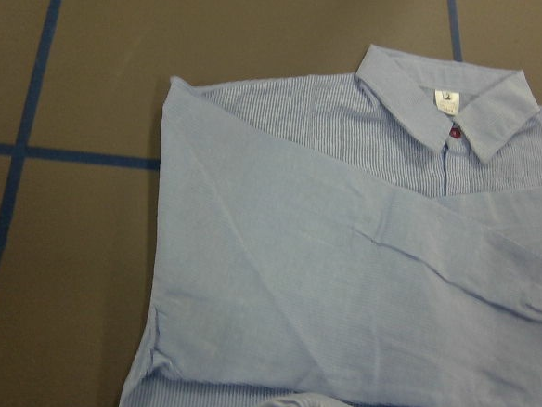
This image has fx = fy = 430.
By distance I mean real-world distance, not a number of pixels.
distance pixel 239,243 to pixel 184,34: 20.7 centimetres
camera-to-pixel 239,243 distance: 35.0 centimetres
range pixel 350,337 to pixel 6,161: 30.9 centimetres
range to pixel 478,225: 38.9 centimetres
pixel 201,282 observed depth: 33.7 centimetres
